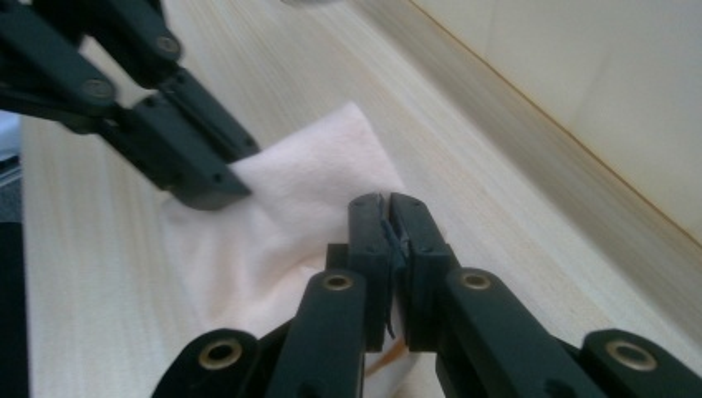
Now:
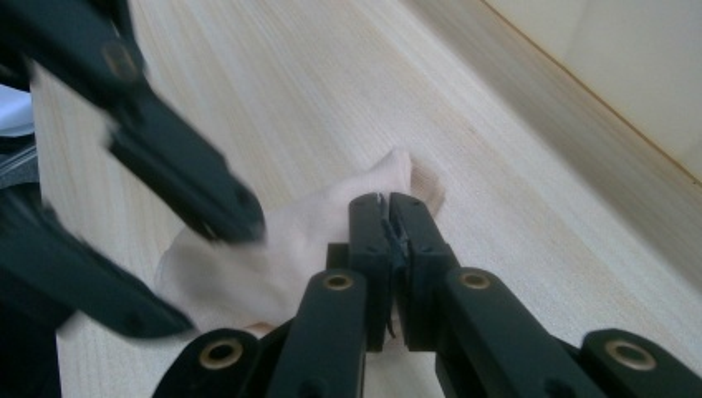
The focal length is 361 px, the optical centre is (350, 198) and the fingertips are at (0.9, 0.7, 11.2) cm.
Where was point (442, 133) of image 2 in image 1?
[454, 193]
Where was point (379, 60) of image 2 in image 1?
[386, 115]
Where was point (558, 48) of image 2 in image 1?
[564, 116]
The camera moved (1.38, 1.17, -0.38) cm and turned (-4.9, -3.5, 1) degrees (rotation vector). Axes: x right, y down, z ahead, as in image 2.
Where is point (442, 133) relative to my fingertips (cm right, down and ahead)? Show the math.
In image 1: (454, 193)
Lens distortion: small
Corrected for the turn = (454, 193) rotated by (4.9, 3.5, -1) degrees = (479, 160)
Parallax in x = 479 - 442 = 37 px
Pixels from centre = 479 - 350 = 129 px
Depth = (focal length × move right - pixels from centre × move ahead) / parallax = (361 × 1.38 - 129 × (-0.38)) / 37 = (498.18 - (-49.02)) / 37 = 547.2 / 37 = 14.8 cm
Right of the camera = (x - centre x) × depth / focal length = (442 - 350) × 14.8 / 361 = 3.8 cm
Down from the camera = (y - centre y) × depth / focal length = (133 - 198) × 14.8 / 361 = -2.7 cm
From the fingertips = (right, down, depth) - fingertips = (3.8, -2.7, 14.8) - (0.9, 0.7, 11.2) = (2.9, -3.4, 3.6) cm
Between the fingers? no
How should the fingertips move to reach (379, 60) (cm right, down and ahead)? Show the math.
In image 1: (386, 115)
Lens distortion: small
Corrected for the turn = (386, 115) rotated by (4.9, 3.5, -1) degrees = (408, 80)
Parallax in x = 408 - 379 = 29 px
Pixels from centre = 408 - 350 = 58 px
Depth = (focal length × move right - pixels from centre × move ahead) / parallax = (361 × 1.38 - 58 × (-0.38)) / 29 = (498.18 - (-22.04)) / 29 = 520.22 / 29 = 17.9 cm
Right of the camera = (x - centre x) × depth / focal length = (379 - 350) × 17.9 / 361 = 1.4 cm
Down from the camera = (y - centre y) × depth / focal length = (60 - 198) × 17.9 / 361 = -6.8 cm
From the fingertips = (right, down, depth) - fingertips = (1.4, -6.8, 17.9) - (0.9, 0.7, 11.2) = (0.5, -7.5, 6.7) cm
Between the fingers? no
